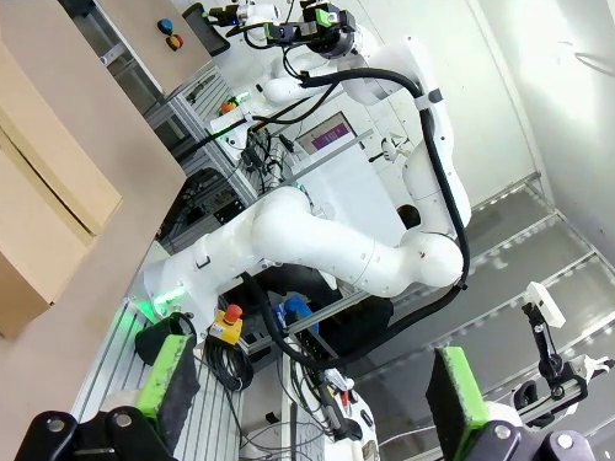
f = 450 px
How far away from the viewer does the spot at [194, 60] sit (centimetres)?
218.9
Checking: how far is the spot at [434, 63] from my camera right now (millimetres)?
3027
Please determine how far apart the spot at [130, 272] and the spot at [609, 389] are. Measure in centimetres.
247.3
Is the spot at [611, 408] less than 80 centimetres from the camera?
No.
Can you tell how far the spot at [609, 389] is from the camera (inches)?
77.3
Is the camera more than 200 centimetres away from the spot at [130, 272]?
No.
